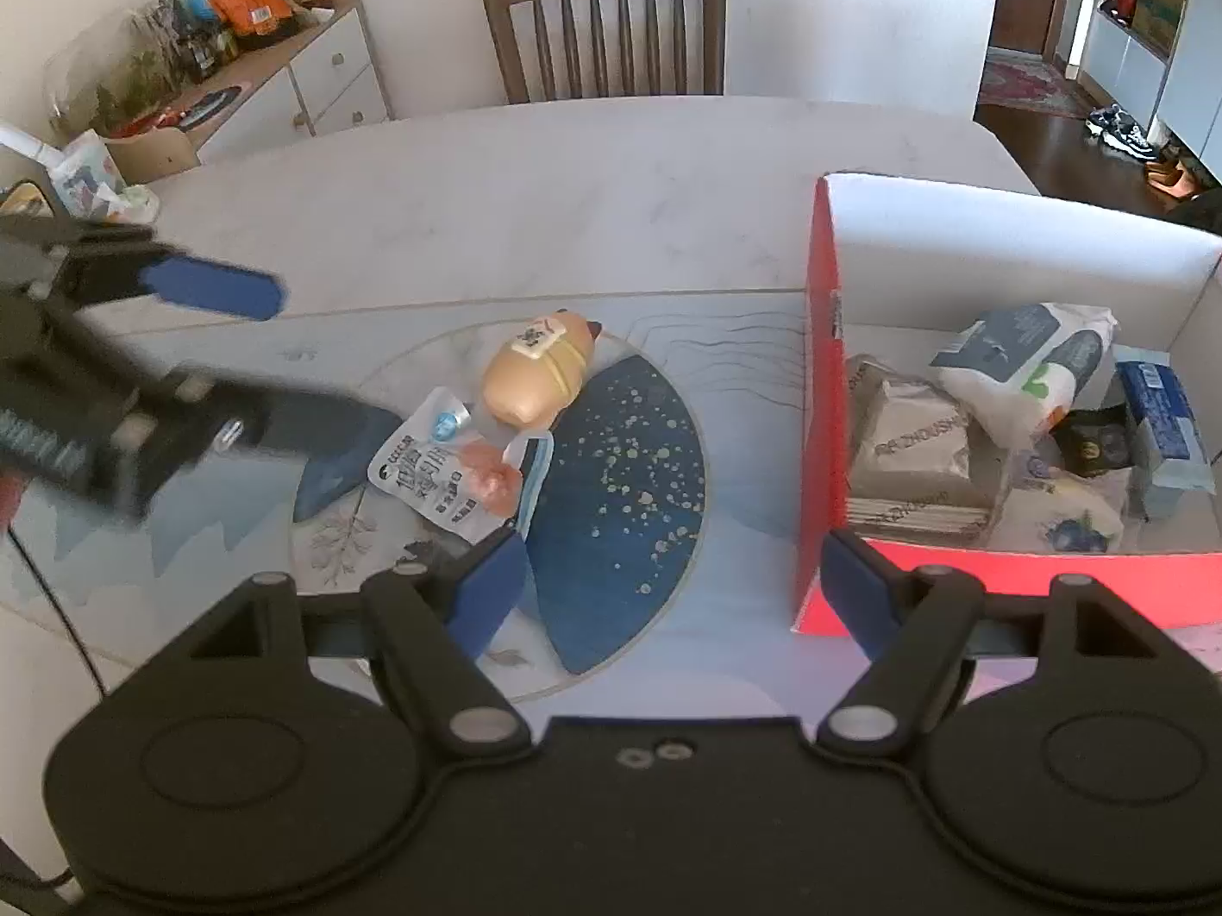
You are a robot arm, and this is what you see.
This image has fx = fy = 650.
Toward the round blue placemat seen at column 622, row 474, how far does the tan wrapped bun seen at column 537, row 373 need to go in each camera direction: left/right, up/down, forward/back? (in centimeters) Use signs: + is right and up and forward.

4.3, -5.3, 0.6

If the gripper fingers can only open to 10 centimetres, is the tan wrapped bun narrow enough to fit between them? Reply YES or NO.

YES.

